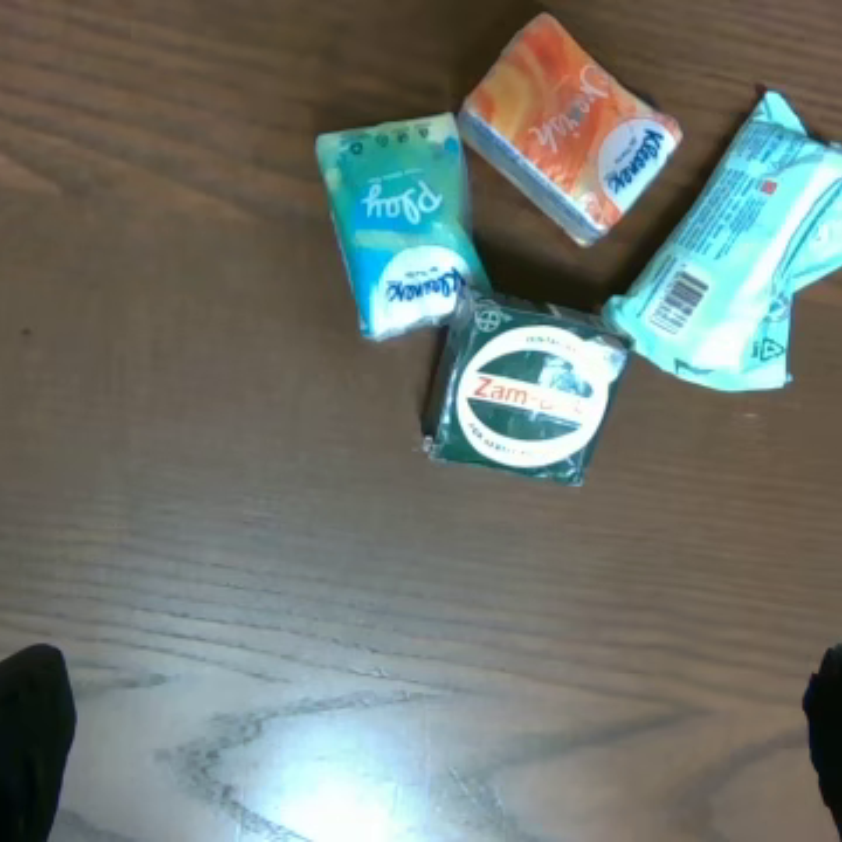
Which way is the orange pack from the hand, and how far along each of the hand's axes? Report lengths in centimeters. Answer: 5.3 cm right, 4.2 cm up and 23.0 cm forward to reach the orange pack.
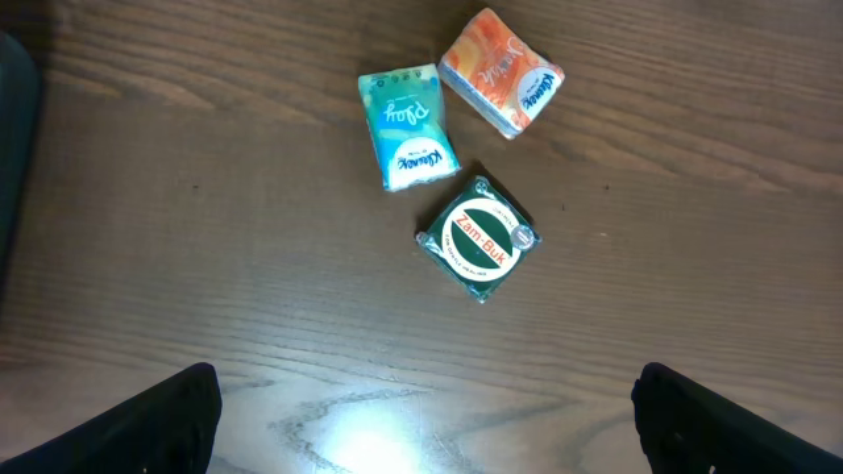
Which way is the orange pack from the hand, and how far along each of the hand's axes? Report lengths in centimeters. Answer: 5.5 cm right, 4.1 cm up and 23.2 cm forward to reach the orange pack.
